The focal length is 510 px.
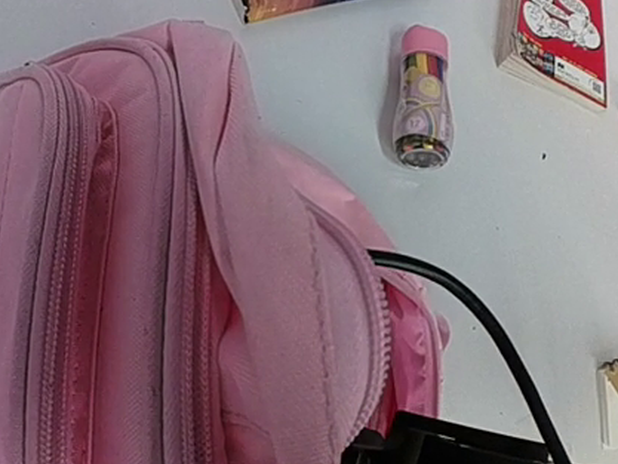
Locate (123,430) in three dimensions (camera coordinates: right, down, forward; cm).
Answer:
(-5.4, 5.8, 13.4)

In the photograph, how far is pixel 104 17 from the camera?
0.40 meters

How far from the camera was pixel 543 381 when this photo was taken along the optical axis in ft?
1.27

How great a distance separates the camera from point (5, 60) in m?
0.38

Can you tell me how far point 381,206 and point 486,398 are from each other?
17.9 cm

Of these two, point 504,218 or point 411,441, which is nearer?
point 411,441

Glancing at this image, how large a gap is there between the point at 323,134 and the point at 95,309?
286 millimetres

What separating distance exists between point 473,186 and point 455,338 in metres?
0.13

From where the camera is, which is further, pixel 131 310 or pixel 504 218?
pixel 504 218

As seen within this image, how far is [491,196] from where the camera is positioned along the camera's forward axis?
421 mm

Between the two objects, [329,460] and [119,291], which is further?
[119,291]

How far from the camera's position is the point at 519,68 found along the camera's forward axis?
0.45 metres

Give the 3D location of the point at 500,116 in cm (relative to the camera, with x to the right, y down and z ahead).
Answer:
(18.0, -10.9, 44.4)

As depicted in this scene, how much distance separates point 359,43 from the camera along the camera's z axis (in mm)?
437

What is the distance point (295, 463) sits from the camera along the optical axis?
0.09 m

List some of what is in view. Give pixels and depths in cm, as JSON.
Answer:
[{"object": "red-and-white book", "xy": [555, 20], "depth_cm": 46.8}]

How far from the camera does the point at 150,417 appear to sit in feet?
0.44

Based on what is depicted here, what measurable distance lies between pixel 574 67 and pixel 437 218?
23.9cm
